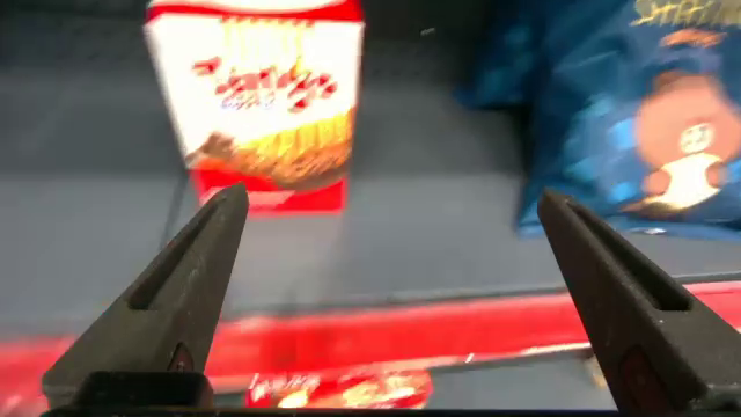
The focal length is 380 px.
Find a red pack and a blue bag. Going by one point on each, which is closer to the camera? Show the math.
Red pack: pixel (256, 58), depth ≈ 20.2 cm
Blue bag: pixel (637, 125), depth ≈ 26.3 cm
Comparison: 20.2 < 26.3
Answer: red pack
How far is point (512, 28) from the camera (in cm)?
40.1
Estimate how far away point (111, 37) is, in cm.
36.7
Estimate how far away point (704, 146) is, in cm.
26.2
